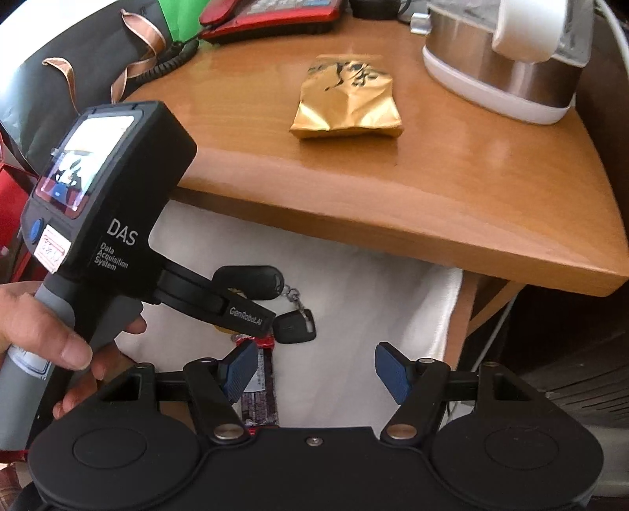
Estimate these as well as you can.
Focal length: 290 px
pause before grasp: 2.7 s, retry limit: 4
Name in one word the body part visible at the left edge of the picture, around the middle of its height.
Hand

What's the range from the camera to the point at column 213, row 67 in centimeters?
approximately 22.1 centimetres

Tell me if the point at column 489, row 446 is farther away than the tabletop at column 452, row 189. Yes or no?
no

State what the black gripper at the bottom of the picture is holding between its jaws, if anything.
Nothing, its jaws are open

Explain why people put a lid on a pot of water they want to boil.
A lid traps heat and steam, so the water boils sooner.

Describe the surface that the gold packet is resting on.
The gold packet is resting on a smooth, light brown wooden tabletop with a rounded edge.

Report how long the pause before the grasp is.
The pause before the grasp is 2.7 seconds.

